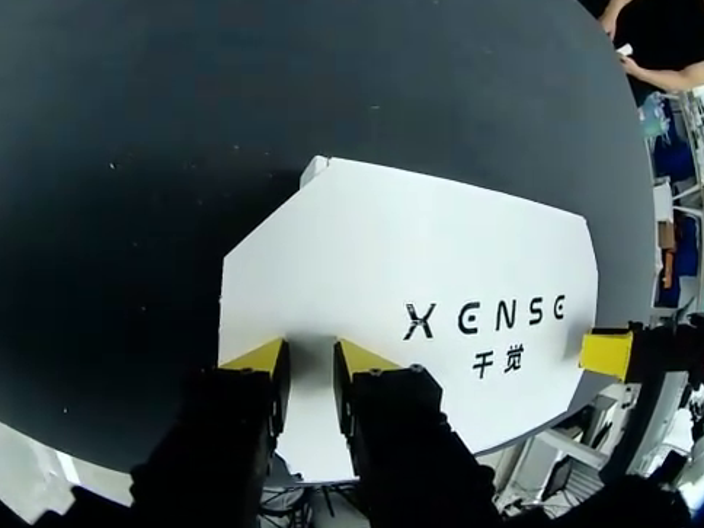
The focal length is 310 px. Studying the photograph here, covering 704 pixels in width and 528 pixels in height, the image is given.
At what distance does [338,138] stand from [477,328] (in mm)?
118

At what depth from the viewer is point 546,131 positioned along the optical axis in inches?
8.43

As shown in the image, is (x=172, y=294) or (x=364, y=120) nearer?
(x=172, y=294)

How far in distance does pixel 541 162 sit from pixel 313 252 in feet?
0.707

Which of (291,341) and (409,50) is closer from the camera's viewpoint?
(291,341)

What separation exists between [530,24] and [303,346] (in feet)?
1.260

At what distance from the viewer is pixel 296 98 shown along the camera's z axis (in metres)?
0.145

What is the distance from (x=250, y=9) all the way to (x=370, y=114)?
10.3 cm

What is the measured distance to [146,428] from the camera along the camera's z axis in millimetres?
125

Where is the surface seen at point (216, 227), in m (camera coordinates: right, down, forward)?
(-0.065, -0.017, 0.136)

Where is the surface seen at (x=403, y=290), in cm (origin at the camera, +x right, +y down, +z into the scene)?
(2.0, 1.0, 11.8)

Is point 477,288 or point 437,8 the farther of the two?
point 437,8

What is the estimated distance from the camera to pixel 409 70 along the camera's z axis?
6.58 inches

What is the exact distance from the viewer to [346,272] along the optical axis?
110mm

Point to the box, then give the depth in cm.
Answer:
(428,259), 12.2 cm

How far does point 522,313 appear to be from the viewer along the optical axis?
0.472 ft

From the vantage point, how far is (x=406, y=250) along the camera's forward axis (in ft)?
0.387

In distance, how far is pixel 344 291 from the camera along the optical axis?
0.362ft
